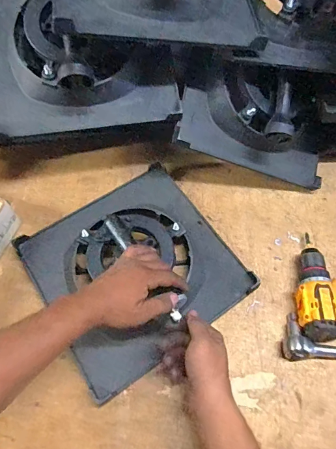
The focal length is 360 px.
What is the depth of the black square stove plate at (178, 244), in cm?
58.1
